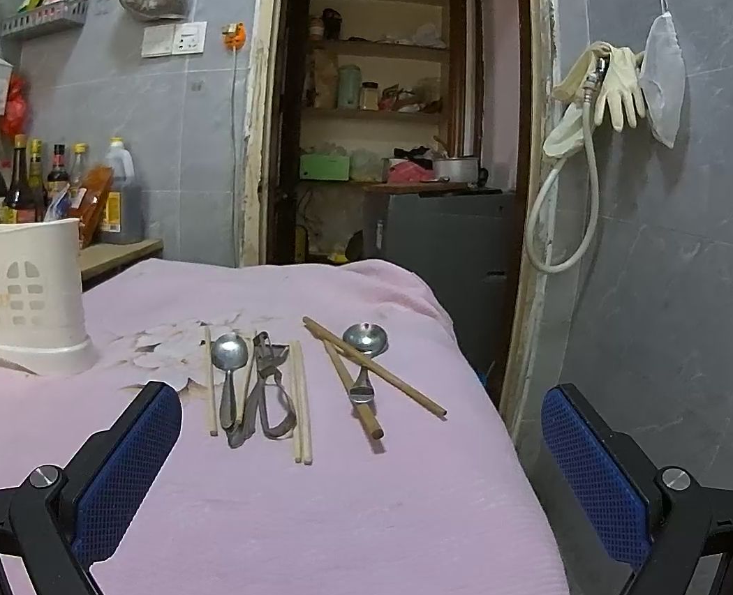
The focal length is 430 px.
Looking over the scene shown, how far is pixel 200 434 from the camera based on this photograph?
0.869 feet

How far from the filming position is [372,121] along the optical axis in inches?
86.00

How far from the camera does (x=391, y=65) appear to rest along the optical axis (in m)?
2.124

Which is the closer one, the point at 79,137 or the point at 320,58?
the point at 79,137

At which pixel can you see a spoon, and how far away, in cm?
(230, 371), 35.8 cm

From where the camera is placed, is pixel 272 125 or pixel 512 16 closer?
pixel 272 125

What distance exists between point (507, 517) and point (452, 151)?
214.6 centimetres

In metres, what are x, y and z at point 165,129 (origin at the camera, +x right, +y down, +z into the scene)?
(-0.489, -0.401, 0.904)

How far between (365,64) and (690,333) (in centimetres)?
210.8

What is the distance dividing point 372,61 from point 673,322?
206.1cm

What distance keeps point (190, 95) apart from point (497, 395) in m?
1.196

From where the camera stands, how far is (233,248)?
3.277ft

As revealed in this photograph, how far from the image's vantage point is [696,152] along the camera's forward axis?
22.20 inches

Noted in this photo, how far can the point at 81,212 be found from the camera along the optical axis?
80.7 cm

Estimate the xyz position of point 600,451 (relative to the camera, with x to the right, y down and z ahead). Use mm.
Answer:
(50, 34, 79)

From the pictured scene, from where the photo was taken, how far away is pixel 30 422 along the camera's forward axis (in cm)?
22.4

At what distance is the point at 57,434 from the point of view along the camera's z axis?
0.725ft

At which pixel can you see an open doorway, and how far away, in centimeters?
(397,74), 214.0 centimeters

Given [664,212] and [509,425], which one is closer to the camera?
[664,212]
